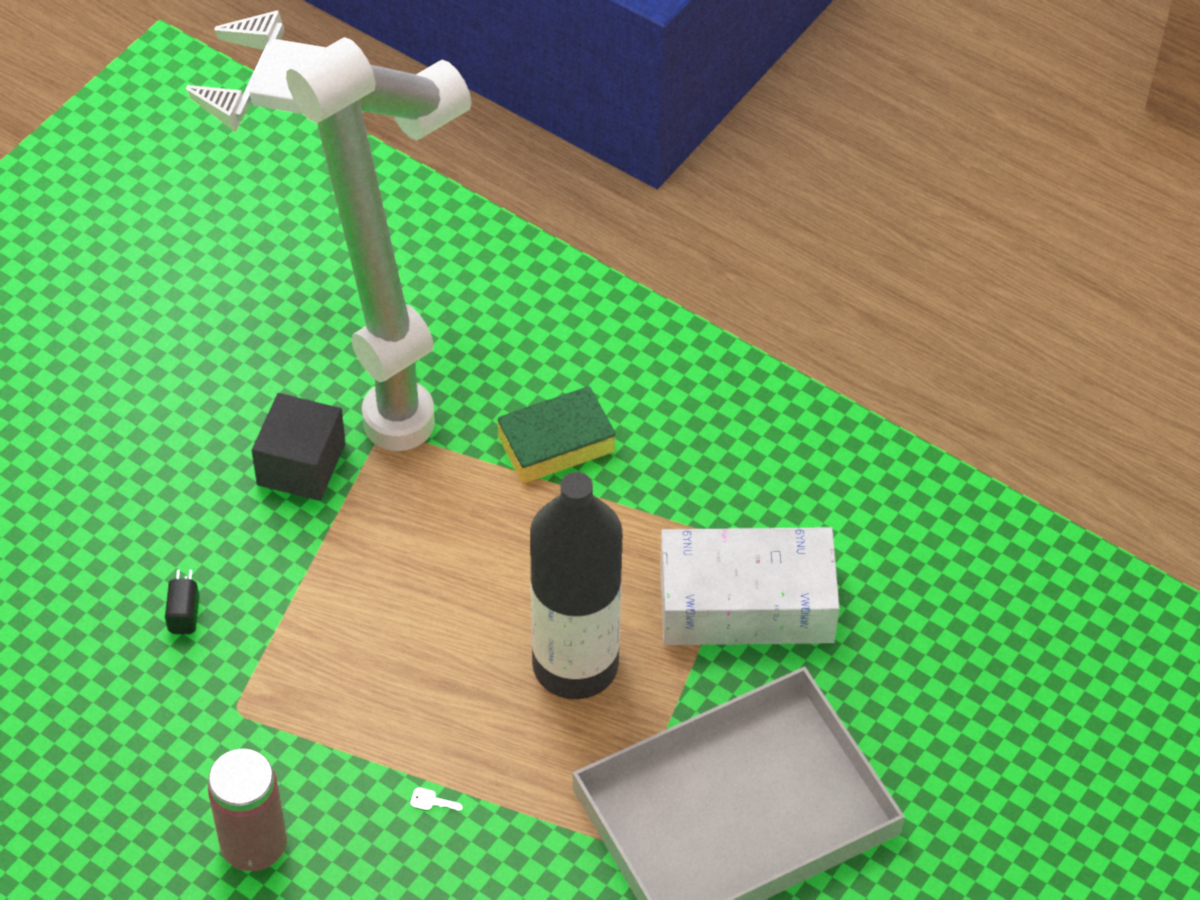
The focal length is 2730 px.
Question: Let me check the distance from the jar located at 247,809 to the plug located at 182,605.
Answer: 0.30 m.

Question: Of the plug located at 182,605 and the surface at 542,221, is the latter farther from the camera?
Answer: Yes.

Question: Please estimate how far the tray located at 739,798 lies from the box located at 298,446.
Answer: 0.59 m.

